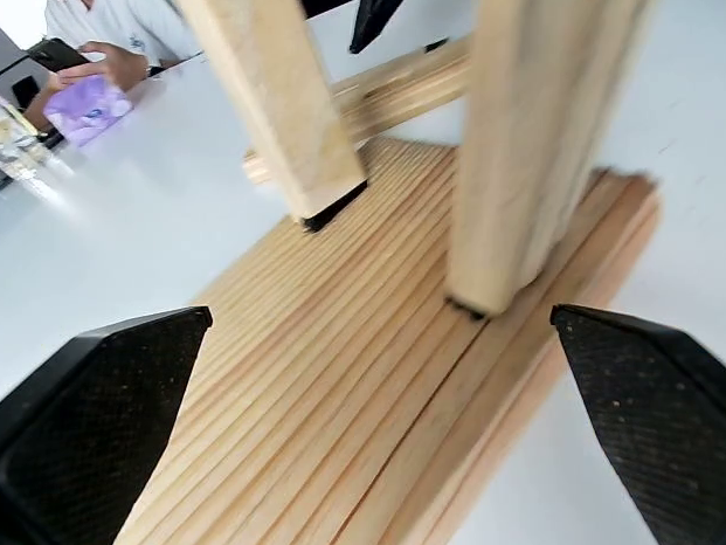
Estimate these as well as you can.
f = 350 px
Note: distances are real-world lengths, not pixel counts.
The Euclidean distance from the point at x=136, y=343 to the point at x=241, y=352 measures 9.5 cm.
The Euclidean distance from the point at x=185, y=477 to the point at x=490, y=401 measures 11.3 cm.
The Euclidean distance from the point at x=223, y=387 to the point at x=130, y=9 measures 106.0 cm.
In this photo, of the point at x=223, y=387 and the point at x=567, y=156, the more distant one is the point at x=223, y=387.
